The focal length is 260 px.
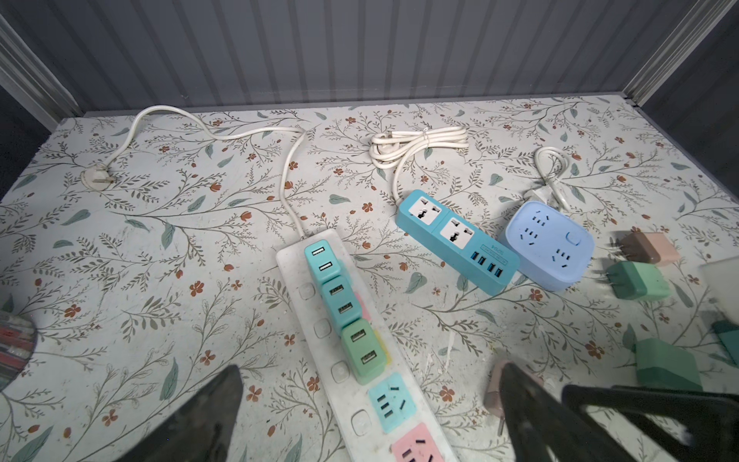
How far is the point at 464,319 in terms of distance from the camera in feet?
1.00

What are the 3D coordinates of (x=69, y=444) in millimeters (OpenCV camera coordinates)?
(-268, 177, 230)

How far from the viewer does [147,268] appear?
318mm

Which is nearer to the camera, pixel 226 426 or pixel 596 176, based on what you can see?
pixel 226 426

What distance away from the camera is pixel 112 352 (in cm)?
26.9

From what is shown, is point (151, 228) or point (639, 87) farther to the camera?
point (639, 87)

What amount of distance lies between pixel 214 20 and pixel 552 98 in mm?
661

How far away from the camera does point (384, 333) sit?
26.3 centimetres

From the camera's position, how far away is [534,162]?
452 mm

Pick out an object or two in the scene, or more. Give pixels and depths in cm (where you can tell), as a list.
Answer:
- teal strip [456, 244]: 32.2 cm
- coiled white cable [416, 141]
- pale blue socket block [547, 244]: 32.7 cm
- white power strip [294, 263]: 29.8 cm

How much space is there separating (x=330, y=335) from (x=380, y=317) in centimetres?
5.4

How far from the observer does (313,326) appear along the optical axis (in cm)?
26.3

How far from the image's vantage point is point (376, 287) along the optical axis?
12.59 inches

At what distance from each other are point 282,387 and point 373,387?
0.313 feet

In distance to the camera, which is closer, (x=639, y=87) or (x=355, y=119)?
(x=355, y=119)

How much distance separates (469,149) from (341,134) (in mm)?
230

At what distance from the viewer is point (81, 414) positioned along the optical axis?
0.792 feet

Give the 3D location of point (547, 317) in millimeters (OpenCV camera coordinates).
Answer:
(213, 96, 311)
